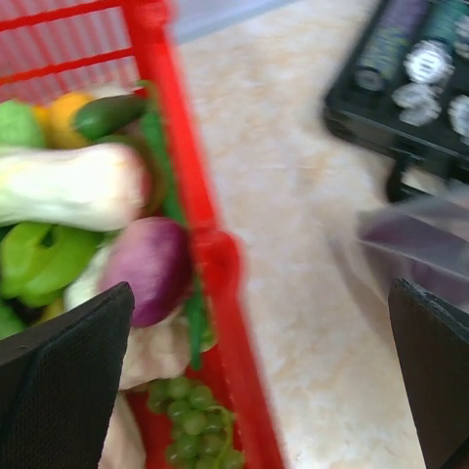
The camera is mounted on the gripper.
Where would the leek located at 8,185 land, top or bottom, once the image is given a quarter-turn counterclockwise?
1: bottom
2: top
1: bottom
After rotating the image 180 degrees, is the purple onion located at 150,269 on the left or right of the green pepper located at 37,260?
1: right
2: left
2: left
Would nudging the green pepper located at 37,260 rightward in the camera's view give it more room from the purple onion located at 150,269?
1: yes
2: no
2: no
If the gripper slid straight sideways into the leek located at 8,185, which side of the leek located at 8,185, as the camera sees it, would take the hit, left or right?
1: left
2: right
2: right
